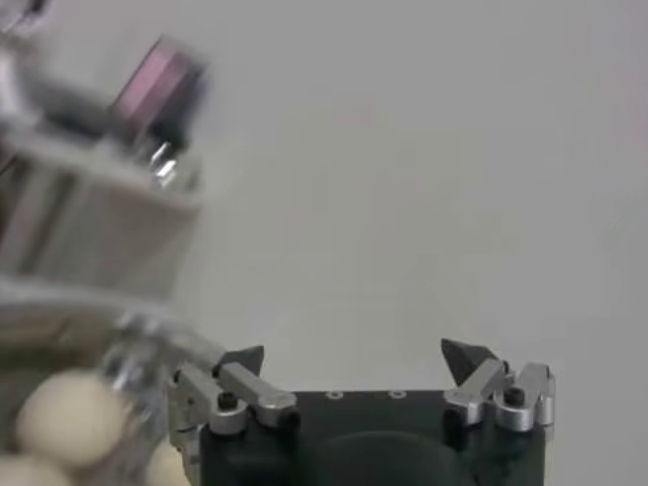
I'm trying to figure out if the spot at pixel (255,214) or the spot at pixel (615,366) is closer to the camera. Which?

the spot at pixel (615,366)

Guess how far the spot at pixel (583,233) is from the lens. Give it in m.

roughly 0.482 m

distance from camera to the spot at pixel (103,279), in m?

roughly 1.173 m

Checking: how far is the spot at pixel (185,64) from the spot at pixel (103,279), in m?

roughly 0.602 m

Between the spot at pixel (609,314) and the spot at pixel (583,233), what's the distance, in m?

roughly 0.095 m

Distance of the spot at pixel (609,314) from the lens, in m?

roughly 0.443 m

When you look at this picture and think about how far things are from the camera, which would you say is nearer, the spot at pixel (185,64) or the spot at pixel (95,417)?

the spot at pixel (95,417)

